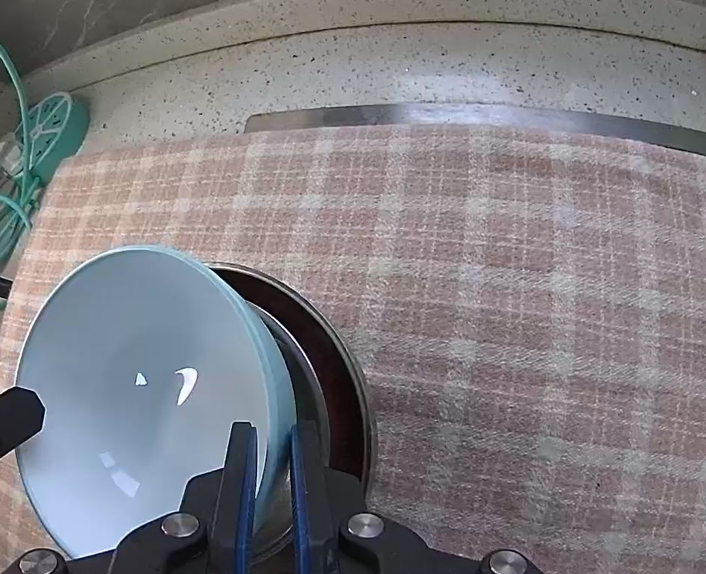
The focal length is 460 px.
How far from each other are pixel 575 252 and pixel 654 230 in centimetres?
5.3

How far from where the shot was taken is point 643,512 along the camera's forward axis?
0.17m

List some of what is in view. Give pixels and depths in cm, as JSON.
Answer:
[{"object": "steel bowl", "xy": [314, 387], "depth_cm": 15.2}, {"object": "cloth-covered bench", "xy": [443, 295], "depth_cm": 22.7}]

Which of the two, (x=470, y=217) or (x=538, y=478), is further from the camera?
(x=470, y=217)

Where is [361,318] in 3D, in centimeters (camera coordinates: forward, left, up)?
(23.4, -0.4, -1.6)

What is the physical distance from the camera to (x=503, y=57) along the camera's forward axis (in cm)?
30.8

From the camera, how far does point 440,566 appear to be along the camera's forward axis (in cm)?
7.0

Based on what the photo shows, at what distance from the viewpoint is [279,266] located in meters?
0.26

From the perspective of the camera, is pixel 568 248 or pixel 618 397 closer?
pixel 618 397

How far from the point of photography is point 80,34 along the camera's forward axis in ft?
1.23

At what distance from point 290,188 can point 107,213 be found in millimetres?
152

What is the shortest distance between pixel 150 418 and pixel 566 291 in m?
0.20

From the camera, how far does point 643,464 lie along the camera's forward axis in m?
0.18

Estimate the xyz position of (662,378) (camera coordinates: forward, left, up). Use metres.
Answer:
(0.186, -0.155, -0.040)

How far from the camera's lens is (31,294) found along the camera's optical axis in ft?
1.00

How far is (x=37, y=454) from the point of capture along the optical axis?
13.2 centimetres

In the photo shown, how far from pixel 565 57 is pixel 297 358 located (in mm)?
307

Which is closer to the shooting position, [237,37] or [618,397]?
[618,397]
